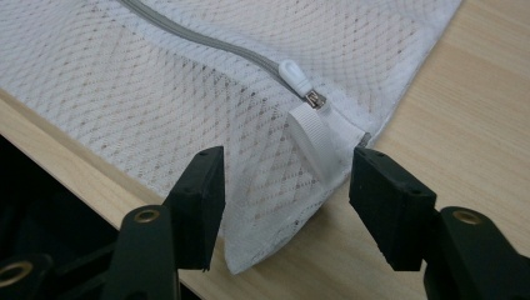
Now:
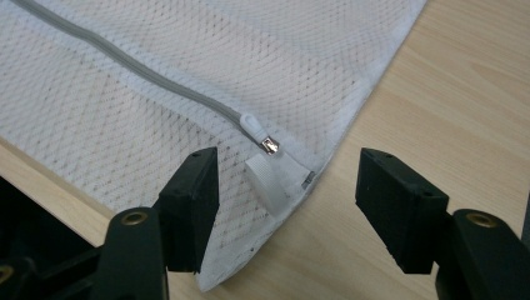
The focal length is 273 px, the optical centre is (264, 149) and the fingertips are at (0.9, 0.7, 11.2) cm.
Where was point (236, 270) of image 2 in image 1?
[277, 248]
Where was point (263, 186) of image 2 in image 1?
[310, 145]
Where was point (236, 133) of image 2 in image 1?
[274, 83]
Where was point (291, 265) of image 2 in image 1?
[343, 247]
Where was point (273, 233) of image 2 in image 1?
[322, 203]
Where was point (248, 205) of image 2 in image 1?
[290, 168]
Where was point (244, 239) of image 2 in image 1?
[286, 209]
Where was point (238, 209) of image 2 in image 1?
[277, 172]
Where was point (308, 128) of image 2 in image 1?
[359, 83]
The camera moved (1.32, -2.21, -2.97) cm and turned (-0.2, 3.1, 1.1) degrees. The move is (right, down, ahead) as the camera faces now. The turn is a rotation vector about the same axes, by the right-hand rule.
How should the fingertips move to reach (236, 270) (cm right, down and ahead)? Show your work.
Match in image 1: (277, 248)
Lens distortion: small
Corrected for the turn = (277, 248) rotated by (0.2, -3.1, -1.1) degrees = (264, 247)
Shift in x = 264 - 236 = 28 px
Pixels from centre = 264 - 264 = 0 px
Depth = (focal length · move right - pixels from centre · move ahead) / shift = (273 · 1.32 - 0 · (-2.97)) / 28 = (360.36 - 0) / 28 = 360.36 / 28 = 12.9 cm
Right of the camera = (x - centre x) · depth / focal length = (236 - 264) · 12.9 / 273 = -1.3 cm
Down from the camera = (y - centre y) · depth / focal length = (270 - 149) · 12.9 / 273 = 5.7 cm
From the fingertips = (right, down, depth) - fingertips = (-1.3, 5.7, 12.9) - (0.9, 0.7, 11.2) = (-2.2, 5.0, 1.7) cm
Between the fingers? no
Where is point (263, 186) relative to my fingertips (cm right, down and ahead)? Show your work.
Match in image 1: (310, 145)
Lens distortion: small
Corrected for the turn = (310, 145) rotated by (0.2, -3.1, -1.1) degrees = (295, 143)
Shift in y = 143 - 186 = -43 px
Pixels from centre = 143 - 149 = -6 px
Depth = (focal length · move down - pixels from centre · move ahead) / shift = (273 · (-2.21) - (-6) · (-2.97)) / (-43) = (-603.33 - 17.82) / (-43) = -621.15 / (-43) = 14.4 cm
Right of the camera = (x - centre x) · depth / focal length = (263 - 264) · 14.4 / 273 = -0.1 cm
Down from the camera = (y - centre y) · depth / focal length = (186 - 149) · 14.4 / 273 = 2.0 cm
From the fingertips = (right, down, depth) - fingertips = (-0.1, 2.0, 14.4) - (0.9, 0.7, 11.2) = (-1.0, 1.3, 3.2) cm
Between the fingers? no
